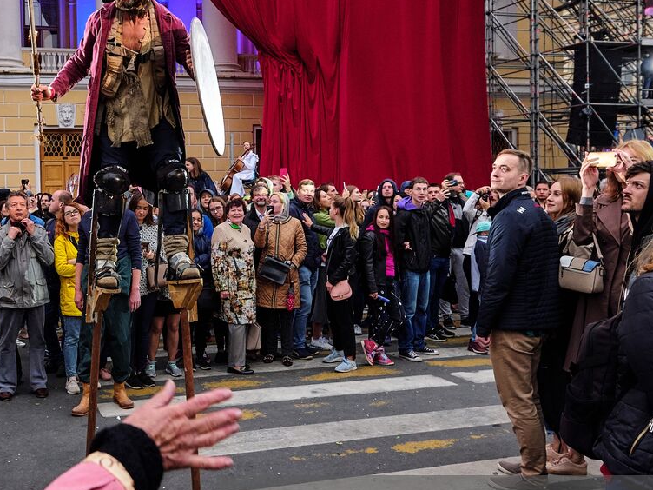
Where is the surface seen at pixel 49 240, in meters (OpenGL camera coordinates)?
(-2.94, 0.05, -7.87)

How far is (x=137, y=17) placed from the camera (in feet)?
14.9

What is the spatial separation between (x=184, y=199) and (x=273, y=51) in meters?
11.9

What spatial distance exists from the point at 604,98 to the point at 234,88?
8.31 meters

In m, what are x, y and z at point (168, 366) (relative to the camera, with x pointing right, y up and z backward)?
(-1.77, -1.35, -8.40)

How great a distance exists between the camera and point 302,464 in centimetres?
545

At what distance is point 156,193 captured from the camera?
489cm

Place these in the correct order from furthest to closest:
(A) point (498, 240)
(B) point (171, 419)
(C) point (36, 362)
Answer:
(C) point (36, 362), (A) point (498, 240), (B) point (171, 419)

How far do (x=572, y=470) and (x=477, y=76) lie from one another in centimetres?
1395

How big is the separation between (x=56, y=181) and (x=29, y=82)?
7.46 ft

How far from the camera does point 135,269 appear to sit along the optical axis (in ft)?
20.3

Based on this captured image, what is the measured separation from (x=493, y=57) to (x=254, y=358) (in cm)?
1299

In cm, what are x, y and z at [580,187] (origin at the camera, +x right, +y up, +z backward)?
(175, 41, -568)

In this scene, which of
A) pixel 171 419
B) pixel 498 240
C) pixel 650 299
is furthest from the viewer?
pixel 498 240

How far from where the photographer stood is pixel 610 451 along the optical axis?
7.90 ft

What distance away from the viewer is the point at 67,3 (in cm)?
2505

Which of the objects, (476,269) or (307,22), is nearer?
(476,269)

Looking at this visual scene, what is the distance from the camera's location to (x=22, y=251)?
23.3 feet

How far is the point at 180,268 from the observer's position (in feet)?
14.2

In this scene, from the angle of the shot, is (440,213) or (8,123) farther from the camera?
(8,123)

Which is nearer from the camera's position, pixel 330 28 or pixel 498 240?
pixel 498 240

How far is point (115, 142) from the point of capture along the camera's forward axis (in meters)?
4.58

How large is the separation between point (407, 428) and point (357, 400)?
94 centimetres
